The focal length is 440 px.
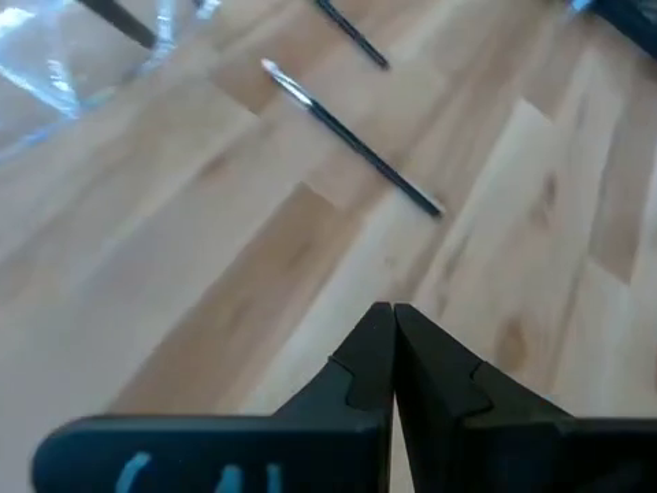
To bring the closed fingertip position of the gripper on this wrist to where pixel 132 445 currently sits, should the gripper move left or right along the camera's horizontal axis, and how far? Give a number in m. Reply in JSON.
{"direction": "left", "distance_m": 0.033}

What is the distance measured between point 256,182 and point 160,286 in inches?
2.91

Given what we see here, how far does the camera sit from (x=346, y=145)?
0.270m

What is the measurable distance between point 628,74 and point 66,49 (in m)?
0.469

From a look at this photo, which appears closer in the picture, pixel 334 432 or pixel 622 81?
pixel 334 432

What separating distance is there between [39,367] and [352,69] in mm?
243

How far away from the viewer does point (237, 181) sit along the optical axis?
0.239 metres

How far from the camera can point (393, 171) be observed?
0.270m

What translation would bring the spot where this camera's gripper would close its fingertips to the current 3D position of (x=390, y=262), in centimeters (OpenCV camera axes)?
(1.8, -1.1, 13.7)

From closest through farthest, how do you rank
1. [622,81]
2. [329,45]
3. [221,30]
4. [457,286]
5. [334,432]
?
[334,432] → [457,286] → [221,30] → [329,45] → [622,81]

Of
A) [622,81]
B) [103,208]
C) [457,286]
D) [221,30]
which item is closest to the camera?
[103,208]

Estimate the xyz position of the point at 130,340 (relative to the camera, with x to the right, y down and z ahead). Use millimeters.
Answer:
(-83, 40, 192)

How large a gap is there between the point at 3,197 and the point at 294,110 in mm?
152

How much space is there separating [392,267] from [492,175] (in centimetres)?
11.1

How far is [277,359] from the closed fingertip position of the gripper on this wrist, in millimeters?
111

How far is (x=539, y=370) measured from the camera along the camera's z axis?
0.245 metres

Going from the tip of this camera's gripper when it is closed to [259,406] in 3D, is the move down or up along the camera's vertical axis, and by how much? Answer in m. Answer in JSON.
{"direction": "down", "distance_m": 0.050}

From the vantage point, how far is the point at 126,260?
0.206 m

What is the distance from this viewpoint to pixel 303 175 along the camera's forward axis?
0.827 ft

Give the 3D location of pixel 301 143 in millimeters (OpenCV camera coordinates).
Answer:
(-15, -60, 261)

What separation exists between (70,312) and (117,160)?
77 millimetres

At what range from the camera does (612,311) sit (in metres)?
0.280

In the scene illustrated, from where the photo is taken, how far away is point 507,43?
0.370 m

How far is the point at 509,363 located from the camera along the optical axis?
0.789 ft

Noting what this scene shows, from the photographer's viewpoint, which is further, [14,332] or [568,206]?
[568,206]

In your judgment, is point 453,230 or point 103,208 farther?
point 453,230

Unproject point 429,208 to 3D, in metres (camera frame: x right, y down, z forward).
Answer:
(0.061, -0.023, 0.267)
